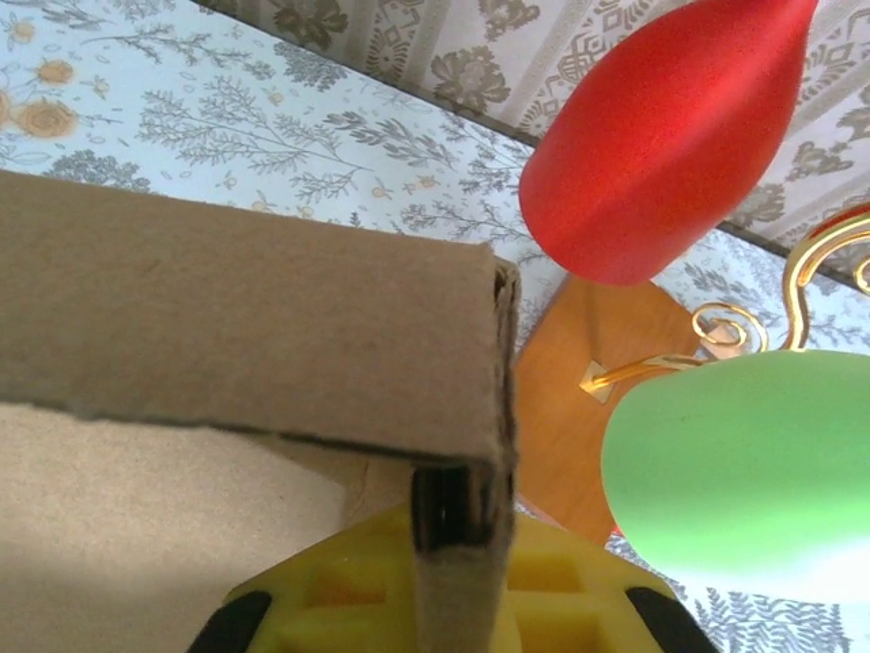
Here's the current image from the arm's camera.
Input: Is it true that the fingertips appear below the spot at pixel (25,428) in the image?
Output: Yes
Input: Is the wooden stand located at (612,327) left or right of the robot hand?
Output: Right
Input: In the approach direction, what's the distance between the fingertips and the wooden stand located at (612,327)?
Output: About 30.3 centimetres
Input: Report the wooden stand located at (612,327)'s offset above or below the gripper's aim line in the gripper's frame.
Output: 10.4 centimetres down
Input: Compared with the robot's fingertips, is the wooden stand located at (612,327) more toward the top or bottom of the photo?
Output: Top
